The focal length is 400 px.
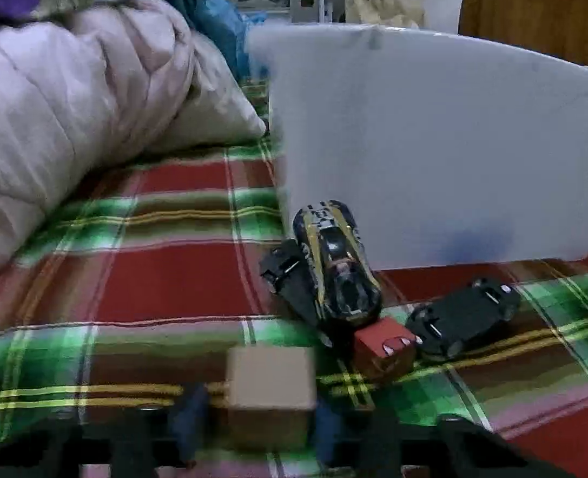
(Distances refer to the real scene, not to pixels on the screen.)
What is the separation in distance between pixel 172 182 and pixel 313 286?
22.2 cm

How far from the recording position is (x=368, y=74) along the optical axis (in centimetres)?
16.8

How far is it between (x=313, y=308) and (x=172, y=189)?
0.673 feet

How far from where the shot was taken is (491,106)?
0.593ft

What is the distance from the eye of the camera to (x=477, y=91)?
17.5cm

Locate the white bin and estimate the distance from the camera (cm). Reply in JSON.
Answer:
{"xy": [444, 147], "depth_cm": 19.5}

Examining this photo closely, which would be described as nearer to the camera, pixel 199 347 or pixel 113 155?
pixel 199 347

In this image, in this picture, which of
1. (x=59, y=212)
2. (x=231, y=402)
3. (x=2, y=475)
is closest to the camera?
(x=2, y=475)

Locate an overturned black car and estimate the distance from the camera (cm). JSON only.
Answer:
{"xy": [463, 315], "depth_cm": 18.0}

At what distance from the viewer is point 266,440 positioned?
0.131m

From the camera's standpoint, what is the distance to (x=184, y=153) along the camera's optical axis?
433mm

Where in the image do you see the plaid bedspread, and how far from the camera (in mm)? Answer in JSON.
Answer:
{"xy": [147, 287], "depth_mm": 216}

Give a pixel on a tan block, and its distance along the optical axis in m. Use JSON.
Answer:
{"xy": [270, 404], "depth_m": 0.123}

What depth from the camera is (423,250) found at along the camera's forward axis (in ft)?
0.765

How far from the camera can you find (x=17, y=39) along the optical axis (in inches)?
10.17

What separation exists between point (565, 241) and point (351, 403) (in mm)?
207

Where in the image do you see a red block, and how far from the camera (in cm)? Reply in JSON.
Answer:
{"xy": [381, 351], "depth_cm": 15.9}

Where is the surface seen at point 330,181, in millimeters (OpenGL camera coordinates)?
(19, 29, -202)

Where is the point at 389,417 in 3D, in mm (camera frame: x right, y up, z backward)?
(25, -45, -95)

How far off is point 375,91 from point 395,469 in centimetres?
15.5

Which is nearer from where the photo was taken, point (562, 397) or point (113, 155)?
point (562, 397)

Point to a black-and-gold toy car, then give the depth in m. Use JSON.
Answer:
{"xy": [337, 267], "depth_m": 0.175}

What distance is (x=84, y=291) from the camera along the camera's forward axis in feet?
0.694
